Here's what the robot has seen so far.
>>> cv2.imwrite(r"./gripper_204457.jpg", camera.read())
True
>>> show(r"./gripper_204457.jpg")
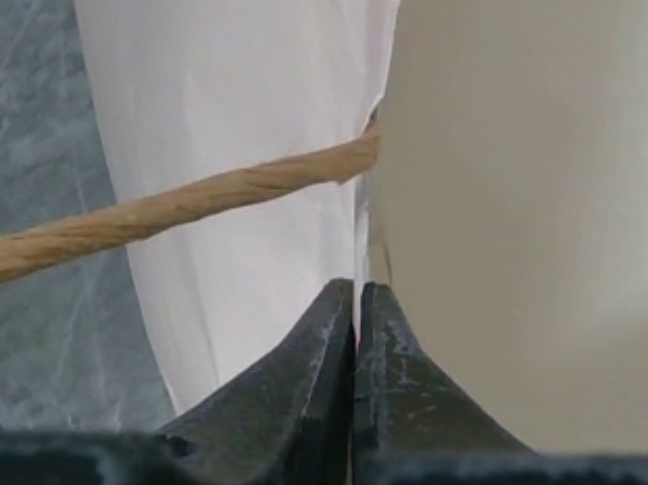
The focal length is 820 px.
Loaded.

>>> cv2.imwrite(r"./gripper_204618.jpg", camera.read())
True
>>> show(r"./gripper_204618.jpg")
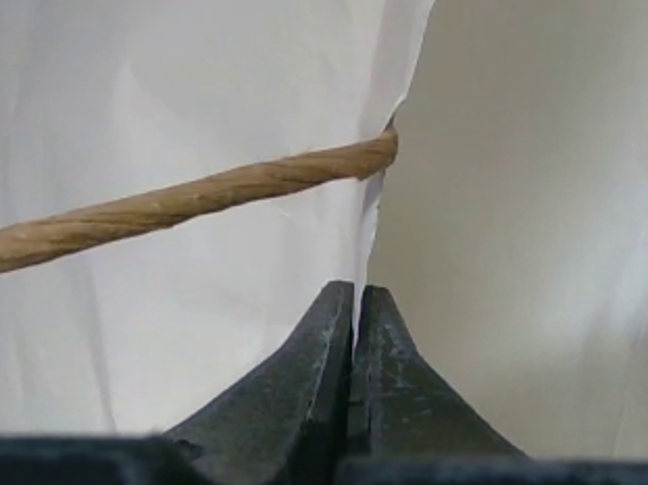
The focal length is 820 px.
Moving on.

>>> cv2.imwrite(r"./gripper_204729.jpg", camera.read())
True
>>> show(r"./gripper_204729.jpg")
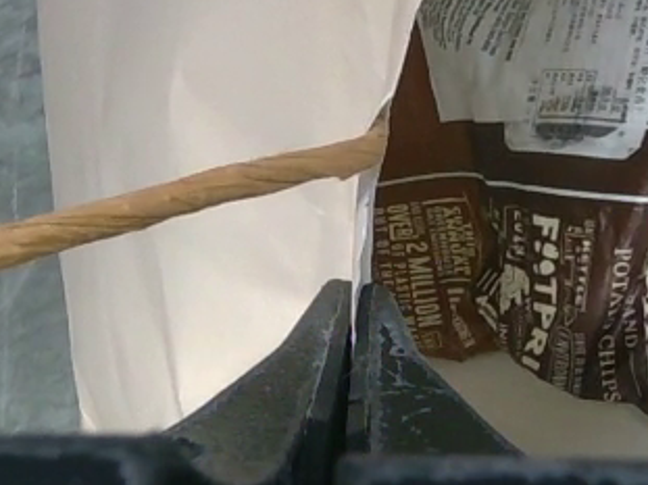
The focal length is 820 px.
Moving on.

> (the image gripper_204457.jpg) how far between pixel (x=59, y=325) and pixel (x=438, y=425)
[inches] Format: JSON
{"result_in": 16.4}
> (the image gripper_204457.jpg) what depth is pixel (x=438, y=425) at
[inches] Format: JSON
{"result_in": 3.3}
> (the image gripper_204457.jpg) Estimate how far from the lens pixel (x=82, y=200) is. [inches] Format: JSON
{"result_in": 17.9}
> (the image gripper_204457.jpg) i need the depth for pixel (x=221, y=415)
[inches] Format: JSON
{"result_in": 3.5}
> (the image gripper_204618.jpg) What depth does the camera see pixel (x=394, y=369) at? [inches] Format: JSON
{"result_in": 4.0}
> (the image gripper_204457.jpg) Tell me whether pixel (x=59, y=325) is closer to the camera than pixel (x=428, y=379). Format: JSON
{"result": false}
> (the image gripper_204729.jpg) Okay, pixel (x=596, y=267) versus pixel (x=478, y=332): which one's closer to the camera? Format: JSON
{"result": "pixel (x=596, y=267)"}
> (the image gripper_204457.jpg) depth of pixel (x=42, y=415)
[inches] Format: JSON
{"result_in": 18.8}
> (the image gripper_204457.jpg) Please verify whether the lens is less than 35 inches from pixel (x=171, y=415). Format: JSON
{"result": true}
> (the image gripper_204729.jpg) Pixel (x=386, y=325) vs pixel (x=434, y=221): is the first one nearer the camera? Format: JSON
{"result": true}
